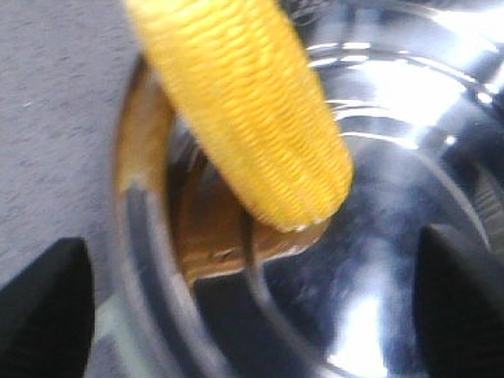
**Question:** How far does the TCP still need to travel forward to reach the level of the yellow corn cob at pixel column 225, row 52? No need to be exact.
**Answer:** About 8 centimeters, forward only.

